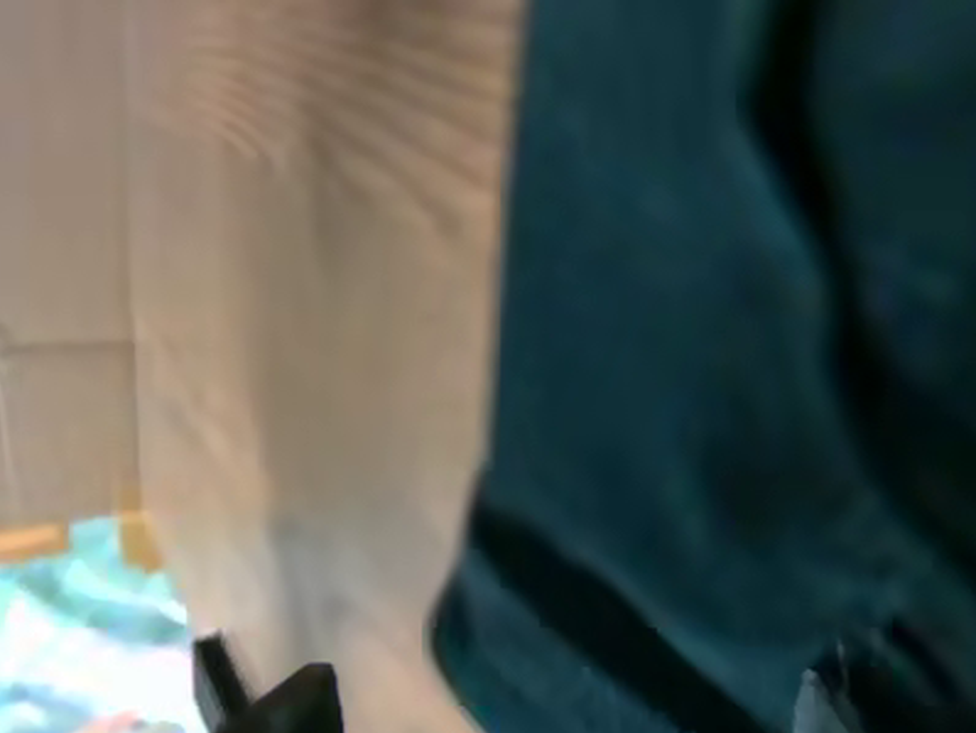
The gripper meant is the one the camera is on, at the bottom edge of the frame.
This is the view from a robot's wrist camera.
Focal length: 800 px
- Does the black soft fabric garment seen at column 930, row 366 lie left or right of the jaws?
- Right
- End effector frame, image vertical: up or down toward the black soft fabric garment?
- Up
